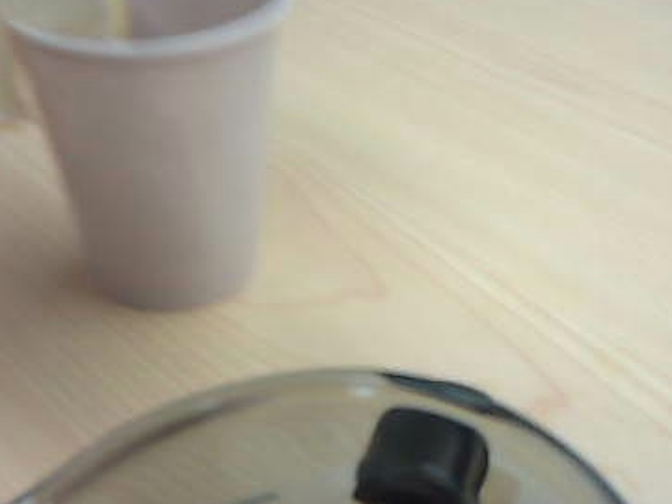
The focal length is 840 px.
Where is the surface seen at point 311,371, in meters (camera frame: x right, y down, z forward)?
(-0.007, 0.035, 0.252)

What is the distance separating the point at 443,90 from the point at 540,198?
96 mm

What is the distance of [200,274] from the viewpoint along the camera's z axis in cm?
26.5

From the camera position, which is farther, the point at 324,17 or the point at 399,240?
the point at 324,17

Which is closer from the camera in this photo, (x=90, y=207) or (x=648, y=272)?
(x=90, y=207)

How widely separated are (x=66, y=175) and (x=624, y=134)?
24.4cm

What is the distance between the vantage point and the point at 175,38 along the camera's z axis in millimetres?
278

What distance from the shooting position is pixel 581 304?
0.911ft

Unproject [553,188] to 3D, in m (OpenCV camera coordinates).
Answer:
(0.088, -0.026, 0.336)

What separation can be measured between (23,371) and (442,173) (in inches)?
6.78

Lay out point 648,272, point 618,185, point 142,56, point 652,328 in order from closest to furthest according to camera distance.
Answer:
point 142,56 < point 652,328 < point 648,272 < point 618,185

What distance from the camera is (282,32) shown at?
449 millimetres

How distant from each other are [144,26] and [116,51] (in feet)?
0.23

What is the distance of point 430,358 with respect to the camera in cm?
25.7

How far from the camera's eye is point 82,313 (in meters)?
0.27

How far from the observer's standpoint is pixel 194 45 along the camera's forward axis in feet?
0.70

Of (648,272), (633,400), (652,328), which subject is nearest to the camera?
(633,400)

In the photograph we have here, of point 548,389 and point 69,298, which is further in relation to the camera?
point 69,298

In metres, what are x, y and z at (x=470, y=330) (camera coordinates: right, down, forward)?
(0.043, 0.025, 0.267)

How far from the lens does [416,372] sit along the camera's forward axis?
0.25 m

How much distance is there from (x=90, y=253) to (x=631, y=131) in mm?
241

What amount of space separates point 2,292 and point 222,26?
10.7 centimetres

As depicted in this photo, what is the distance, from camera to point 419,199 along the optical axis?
32.6cm
